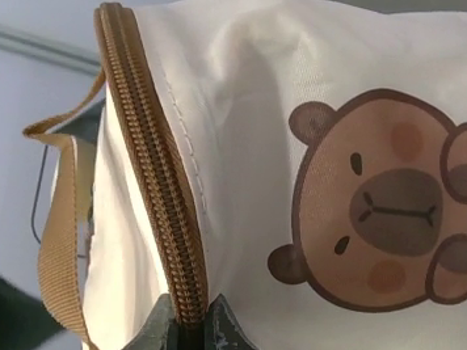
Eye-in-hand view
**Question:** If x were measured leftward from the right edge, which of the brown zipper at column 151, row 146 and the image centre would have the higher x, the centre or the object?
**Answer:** the object

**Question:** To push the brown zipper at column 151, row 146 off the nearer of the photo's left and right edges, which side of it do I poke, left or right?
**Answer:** right

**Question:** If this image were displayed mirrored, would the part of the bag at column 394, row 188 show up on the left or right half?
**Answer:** left

